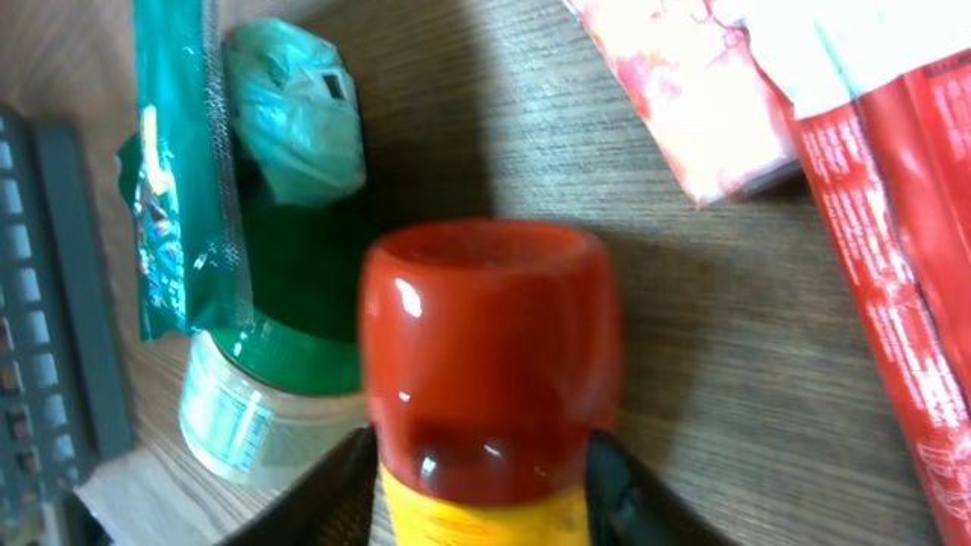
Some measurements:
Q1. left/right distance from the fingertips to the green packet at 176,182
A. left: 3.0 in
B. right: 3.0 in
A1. A

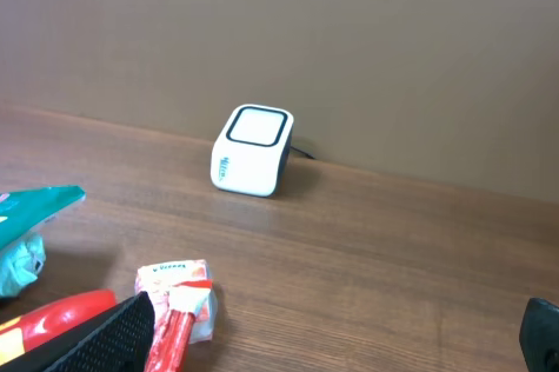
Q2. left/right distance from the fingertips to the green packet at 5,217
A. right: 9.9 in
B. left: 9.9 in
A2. B

